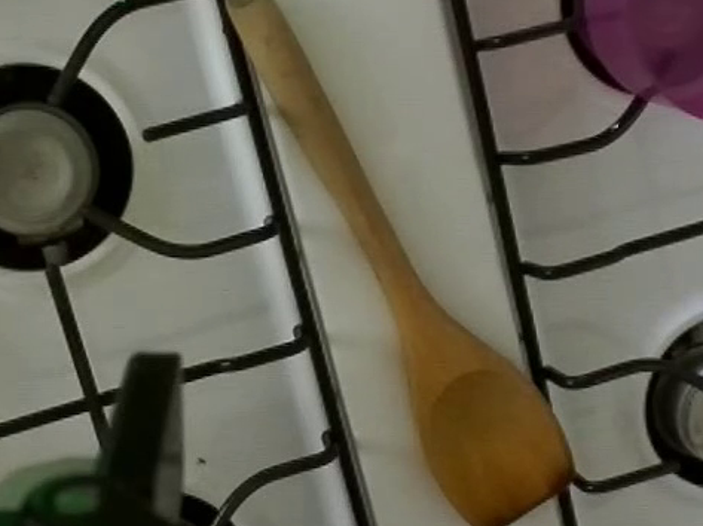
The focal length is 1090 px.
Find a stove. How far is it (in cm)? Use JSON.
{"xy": [27, 201], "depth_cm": 52.5}
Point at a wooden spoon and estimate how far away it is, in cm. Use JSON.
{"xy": [497, 453], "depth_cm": 55.7}
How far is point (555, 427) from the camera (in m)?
0.56
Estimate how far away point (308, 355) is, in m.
0.56
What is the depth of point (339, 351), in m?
0.55
